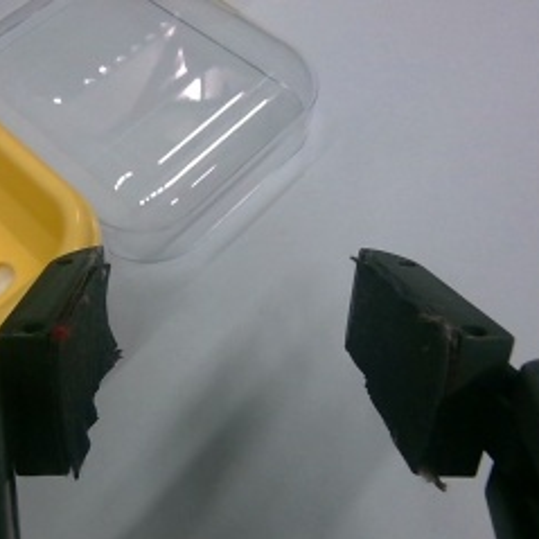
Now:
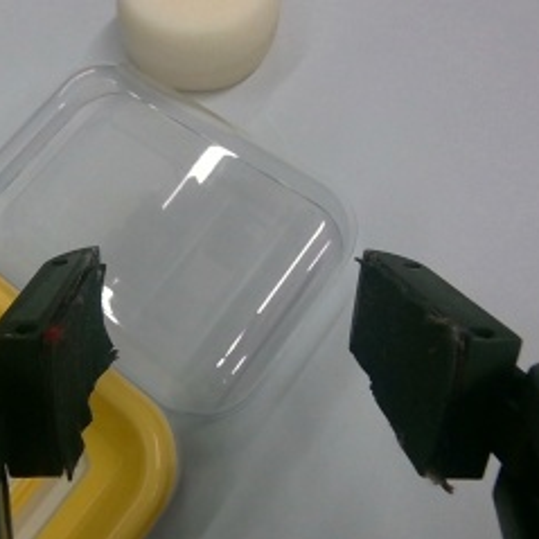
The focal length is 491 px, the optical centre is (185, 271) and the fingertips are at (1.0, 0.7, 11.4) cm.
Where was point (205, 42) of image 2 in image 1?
out of view
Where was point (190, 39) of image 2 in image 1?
out of view
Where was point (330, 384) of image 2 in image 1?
[274, 243]
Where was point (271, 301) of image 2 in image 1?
[221, 146]
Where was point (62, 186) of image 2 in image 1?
[42, 47]
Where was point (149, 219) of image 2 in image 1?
[122, 78]
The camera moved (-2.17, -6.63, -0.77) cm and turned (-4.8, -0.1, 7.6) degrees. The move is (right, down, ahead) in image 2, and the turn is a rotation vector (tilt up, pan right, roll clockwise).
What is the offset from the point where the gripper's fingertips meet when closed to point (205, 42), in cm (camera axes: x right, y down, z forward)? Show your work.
Match in image 1: out of view, so can't triangulate
Estimated depth ≈ 18.2 cm
Right of the camera = (x - centre x) * depth / focal length = (205 - 185) * 18.2 / 491 = 0.7 cm
Down from the camera = (y - centre y) * depth / focal length = (42 - 271) * 18.2 / 491 = -8.5 cm
From the fingertips = (right, down, depth) - fingertips = (0.7, -8.5, 18.2) - (1.0, 0.7, 11.4) = (-0.3, -9.2, 6.8) cm
If I closed now, would that point be between the fingertips? no
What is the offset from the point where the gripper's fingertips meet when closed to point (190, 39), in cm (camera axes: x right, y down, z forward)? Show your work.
Match in image 1: out of view, so can't triangulate
Estimated depth ≈ 18.1 cm
Right of the camera = (x - centre x) * depth / focal length = (190 - 185) * 18.1 / 491 = 0.2 cm
Down from the camera = (y - centre y) * depth / focal length = (39 - 271) * 18.1 / 491 = -8.6 cm
From the fingertips = (right, down, depth) - fingertips = (0.2, -8.6, 18.1) - (1.0, 0.7, 11.4) = (-0.8, -9.3, 6.7) cm
If I closed now, would that point be between the fingertips? no
